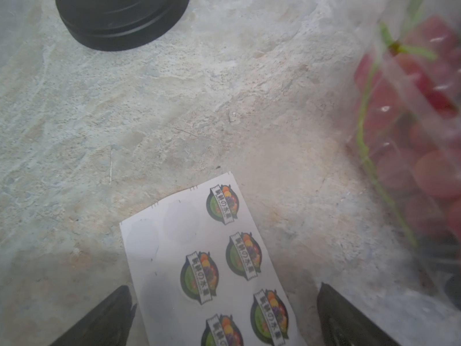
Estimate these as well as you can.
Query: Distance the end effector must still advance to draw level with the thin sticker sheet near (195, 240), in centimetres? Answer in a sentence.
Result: Ignoring sideways offset, the thin sticker sheet near (195, 240) is ahead of the fingertips along the gripper's pointing direction by 2.0 centimetres.
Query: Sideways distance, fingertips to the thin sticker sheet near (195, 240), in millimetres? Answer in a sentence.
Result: For the fingers to line up with the thin sticker sheet near (195, 240), the hand should shift 16 millimetres to the left.
